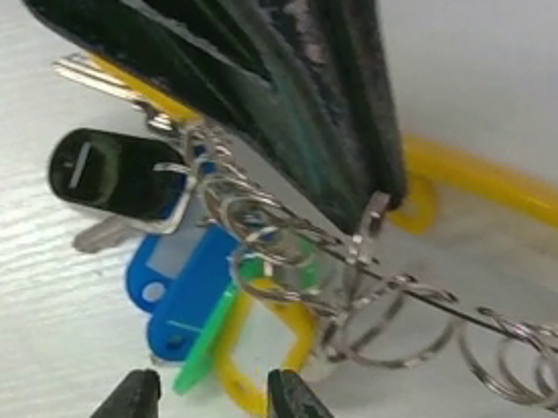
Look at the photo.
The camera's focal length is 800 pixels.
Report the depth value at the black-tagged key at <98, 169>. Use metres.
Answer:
About 0.225 m from the camera.
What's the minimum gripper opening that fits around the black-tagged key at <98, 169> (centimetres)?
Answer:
My estimate is 2.3 cm.
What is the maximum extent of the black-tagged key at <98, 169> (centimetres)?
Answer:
Probably 4.0 cm.
